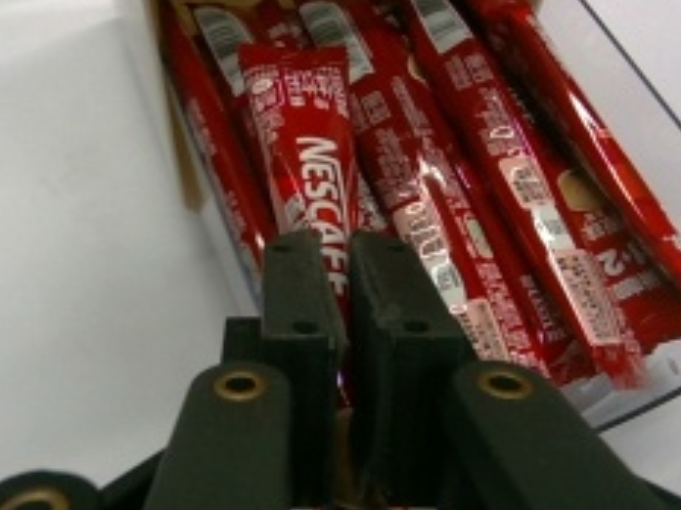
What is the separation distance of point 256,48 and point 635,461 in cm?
16.0

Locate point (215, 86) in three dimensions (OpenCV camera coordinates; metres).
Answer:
(-0.037, -0.049, 0.183)

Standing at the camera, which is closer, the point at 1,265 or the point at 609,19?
the point at 1,265

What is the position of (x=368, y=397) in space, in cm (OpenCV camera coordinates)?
(0.3, 1.8, 8.4)

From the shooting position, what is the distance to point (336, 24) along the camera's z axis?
0.195m

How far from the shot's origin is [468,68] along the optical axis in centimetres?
19.0

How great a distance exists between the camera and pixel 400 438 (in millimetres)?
80

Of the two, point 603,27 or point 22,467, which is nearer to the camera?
point 22,467

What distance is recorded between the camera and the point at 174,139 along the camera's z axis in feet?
0.605

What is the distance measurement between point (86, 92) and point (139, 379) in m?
0.144

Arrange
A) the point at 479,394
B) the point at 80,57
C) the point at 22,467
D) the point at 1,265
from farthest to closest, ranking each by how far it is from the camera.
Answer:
the point at 80,57 → the point at 1,265 → the point at 22,467 → the point at 479,394

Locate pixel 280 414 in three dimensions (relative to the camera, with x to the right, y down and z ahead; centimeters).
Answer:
(-0.6, 1.6, 6.6)

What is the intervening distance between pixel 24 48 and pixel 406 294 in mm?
280

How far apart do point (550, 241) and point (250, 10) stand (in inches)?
4.61

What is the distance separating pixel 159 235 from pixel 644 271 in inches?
6.24

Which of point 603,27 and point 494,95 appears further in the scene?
point 603,27

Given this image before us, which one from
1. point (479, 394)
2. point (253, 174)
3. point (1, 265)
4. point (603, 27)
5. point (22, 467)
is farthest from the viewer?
point (603, 27)

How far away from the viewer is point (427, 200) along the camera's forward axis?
17.2 centimetres

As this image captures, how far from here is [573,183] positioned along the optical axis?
187 millimetres

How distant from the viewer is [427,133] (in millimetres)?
181

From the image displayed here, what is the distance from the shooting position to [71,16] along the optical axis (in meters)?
0.306

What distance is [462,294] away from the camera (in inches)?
6.28
